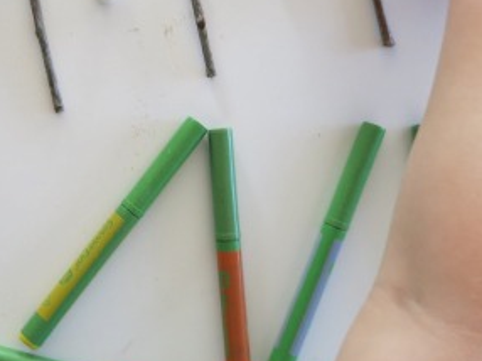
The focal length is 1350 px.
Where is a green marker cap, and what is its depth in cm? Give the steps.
Location: (223, 186)
Edges: (219, 130), (228, 240)
Size in the image = √((228 - 219)² + (240 - 130)²) = 110 px
Physical size ≈ 4.9 cm
Distance = focal length × physical size / size in the image = 1350 × 4.9 / 110 = 60.1 cm
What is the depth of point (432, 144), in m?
0.537
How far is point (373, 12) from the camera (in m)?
0.608
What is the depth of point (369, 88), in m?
0.606
